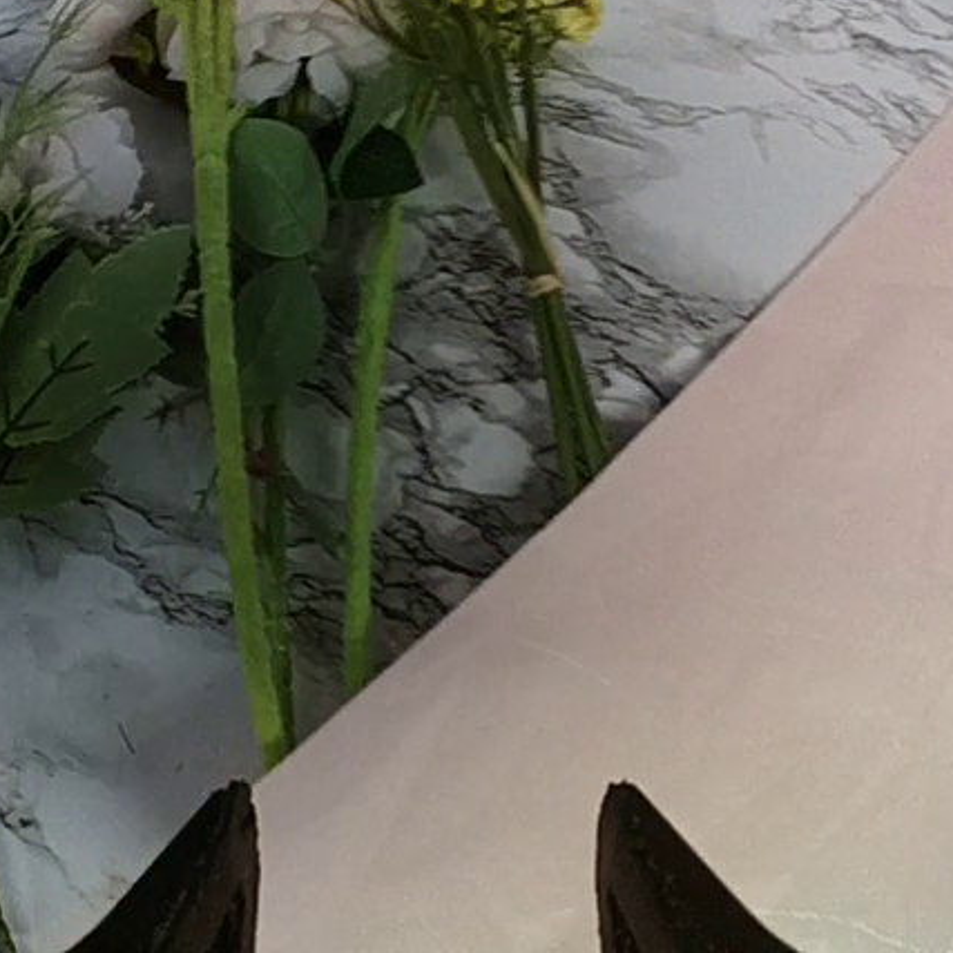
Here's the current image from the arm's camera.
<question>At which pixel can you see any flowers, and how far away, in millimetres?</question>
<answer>[226, 329], 171 millimeters</answer>
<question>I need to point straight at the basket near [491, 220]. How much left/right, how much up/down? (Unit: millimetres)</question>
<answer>Not in view.</answer>
